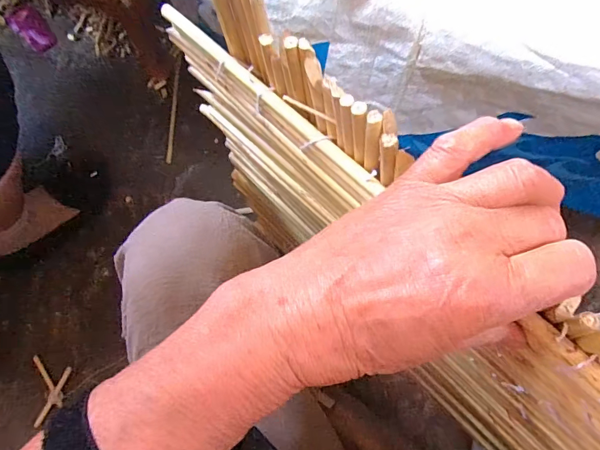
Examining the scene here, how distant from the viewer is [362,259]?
0.154 meters

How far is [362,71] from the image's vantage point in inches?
18.43

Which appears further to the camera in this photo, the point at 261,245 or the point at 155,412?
the point at 261,245

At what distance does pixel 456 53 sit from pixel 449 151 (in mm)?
315

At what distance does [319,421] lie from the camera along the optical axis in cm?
32.5

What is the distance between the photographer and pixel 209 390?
0.487 feet

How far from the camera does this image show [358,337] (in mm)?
148

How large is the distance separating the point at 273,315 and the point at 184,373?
4.2 centimetres

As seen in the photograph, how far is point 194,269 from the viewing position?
0.231m

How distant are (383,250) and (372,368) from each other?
0.155ft

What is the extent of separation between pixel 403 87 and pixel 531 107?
0.144 m

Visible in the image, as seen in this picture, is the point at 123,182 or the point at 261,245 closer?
the point at 261,245

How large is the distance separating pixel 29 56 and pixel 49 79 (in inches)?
2.02

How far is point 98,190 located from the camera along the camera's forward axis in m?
0.685

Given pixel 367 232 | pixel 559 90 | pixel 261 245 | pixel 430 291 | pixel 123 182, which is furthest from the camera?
pixel 123 182

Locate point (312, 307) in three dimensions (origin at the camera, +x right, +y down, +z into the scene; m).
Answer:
(0.005, 0.032, 0.150)

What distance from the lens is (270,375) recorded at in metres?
0.151

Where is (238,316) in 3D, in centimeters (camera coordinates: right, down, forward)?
(-2.5, 3.7, 15.6)

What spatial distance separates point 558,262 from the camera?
0.468ft

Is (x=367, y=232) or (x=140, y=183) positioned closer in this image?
(x=367, y=232)

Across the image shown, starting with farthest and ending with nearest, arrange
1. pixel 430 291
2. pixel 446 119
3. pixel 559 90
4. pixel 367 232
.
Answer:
pixel 446 119
pixel 559 90
pixel 367 232
pixel 430 291

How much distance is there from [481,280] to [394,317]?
0.106ft

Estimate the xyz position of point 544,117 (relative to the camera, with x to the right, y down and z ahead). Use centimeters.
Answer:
(28.3, -12.3, 46.6)
